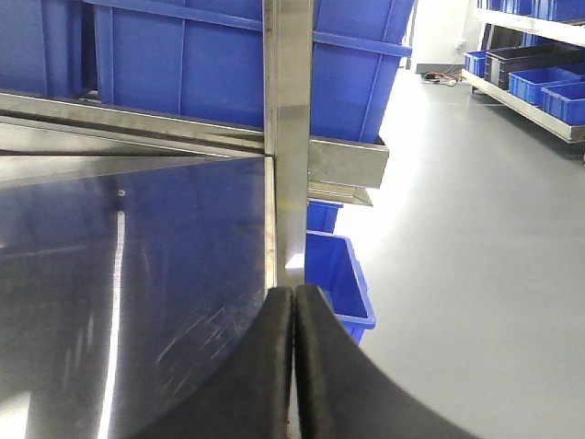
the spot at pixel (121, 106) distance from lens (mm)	679
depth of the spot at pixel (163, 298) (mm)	364
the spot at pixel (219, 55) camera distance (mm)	678
